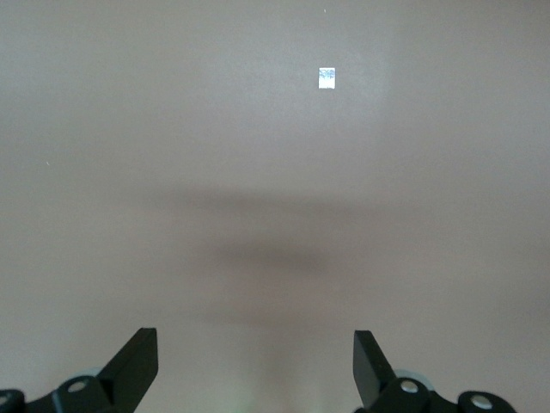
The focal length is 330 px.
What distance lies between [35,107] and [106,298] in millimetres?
346

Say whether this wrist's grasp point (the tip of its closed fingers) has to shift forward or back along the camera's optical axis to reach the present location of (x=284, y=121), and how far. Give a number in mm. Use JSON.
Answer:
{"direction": "forward", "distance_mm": 359}

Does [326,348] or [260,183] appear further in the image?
[326,348]

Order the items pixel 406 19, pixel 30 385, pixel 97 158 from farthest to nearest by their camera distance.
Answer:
pixel 30 385
pixel 97 158
pixel 406 19

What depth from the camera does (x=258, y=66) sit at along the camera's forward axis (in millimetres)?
505

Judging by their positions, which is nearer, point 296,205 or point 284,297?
point 296,205

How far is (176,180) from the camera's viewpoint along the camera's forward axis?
0.551 metres

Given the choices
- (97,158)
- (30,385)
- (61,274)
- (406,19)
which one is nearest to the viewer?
(406,19)

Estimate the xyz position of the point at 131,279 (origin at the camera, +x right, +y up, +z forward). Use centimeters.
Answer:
(-26.3, -12.4, 59.7)

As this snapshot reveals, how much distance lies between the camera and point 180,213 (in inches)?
22.24

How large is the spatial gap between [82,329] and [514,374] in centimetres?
81.5

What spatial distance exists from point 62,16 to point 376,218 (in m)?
0.579

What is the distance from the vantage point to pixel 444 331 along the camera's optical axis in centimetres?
60.1

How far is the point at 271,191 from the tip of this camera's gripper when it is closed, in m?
0.398

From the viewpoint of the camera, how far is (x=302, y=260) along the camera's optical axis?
0.577m

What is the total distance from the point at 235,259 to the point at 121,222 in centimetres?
20.6

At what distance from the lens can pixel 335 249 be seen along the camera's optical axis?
0.571 meters

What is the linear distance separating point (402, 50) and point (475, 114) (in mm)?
152

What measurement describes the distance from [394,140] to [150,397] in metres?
0.666

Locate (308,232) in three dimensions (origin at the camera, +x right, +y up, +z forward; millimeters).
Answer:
(51, -38, 565)

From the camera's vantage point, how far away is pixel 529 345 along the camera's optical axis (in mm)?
602

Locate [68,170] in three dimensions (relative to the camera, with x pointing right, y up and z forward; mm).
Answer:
(-351, 66, 554)

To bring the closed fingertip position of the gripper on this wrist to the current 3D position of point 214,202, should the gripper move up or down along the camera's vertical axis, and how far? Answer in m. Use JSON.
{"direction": "up", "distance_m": 0.075}

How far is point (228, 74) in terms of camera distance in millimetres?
509

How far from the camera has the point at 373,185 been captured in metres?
0.543

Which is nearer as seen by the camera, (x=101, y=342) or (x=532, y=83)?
(x=532, y=83)

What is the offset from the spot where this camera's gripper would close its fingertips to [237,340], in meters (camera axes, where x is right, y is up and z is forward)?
(-0.064, -0.180, 0.456)
